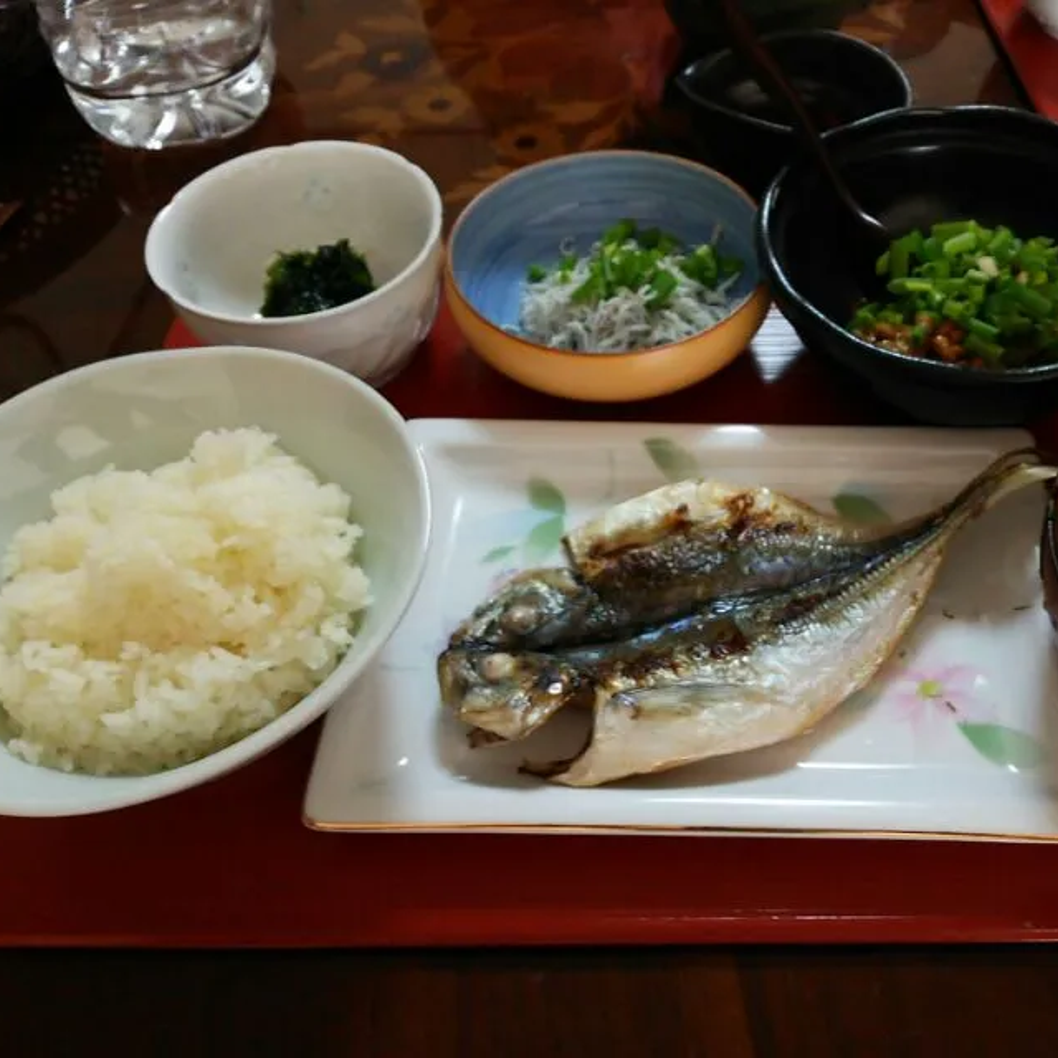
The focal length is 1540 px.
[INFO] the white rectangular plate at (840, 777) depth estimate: 43.0 cm
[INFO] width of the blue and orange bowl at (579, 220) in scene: 11.3 cm
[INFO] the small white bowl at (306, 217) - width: 10.5 cm
